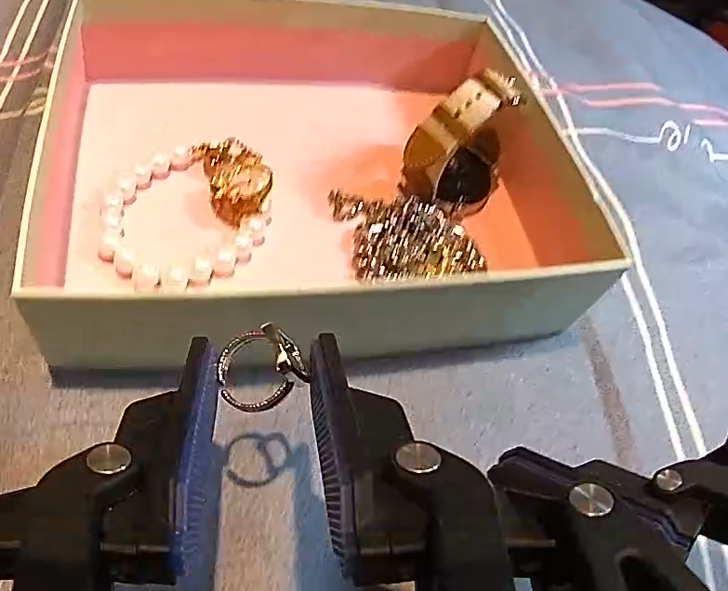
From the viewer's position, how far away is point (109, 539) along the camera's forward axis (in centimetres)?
6.8

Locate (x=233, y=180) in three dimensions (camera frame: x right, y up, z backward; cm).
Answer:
(-5.0, 4.4, -21.5)

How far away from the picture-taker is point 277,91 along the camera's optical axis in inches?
10.21

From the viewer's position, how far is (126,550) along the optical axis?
67 mm

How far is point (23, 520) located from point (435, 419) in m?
0.146

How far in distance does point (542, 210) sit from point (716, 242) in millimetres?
140

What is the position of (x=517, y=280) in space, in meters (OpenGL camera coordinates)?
(0.048, 0.004, -0.174)

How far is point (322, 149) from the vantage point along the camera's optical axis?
24.8 cm

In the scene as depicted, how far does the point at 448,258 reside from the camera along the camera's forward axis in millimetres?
229

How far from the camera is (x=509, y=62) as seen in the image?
0.807 ft

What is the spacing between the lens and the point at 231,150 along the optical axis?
22.7 centimetres

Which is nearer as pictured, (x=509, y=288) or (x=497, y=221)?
(x=509, y=288)

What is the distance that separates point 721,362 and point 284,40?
0.264 metres

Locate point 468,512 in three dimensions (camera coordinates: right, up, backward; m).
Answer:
(0.015, -0.031, -0.075)

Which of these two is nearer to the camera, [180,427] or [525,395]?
[180,427]

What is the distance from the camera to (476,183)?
0.251 metres

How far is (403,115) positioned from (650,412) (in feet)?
0.599

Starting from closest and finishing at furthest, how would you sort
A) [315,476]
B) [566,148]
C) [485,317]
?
[315,476], [485,317], [566,148]

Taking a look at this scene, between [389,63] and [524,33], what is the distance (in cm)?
14.4

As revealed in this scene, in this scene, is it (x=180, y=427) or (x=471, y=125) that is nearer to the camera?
(x=180, y=427)

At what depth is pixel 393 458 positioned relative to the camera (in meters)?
0.086

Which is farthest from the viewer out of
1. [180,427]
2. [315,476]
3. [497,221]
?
[497,221]

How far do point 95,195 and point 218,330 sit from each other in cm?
9.1
